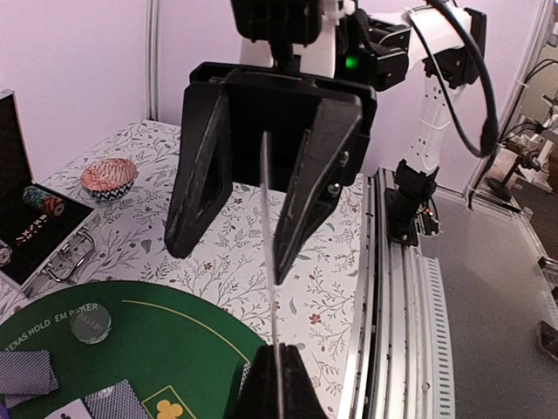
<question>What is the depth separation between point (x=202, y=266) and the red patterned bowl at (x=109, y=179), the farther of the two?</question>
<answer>Roughly 10.7 centimetres</answer>
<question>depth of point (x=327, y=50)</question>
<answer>Roughly 17.7 centimetres</answer>
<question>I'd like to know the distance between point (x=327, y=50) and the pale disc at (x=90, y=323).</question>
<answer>Roughly 41.4 centimetres</answer>
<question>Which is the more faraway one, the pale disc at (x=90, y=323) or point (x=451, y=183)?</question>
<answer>Point (x=451, y=183)</answer>
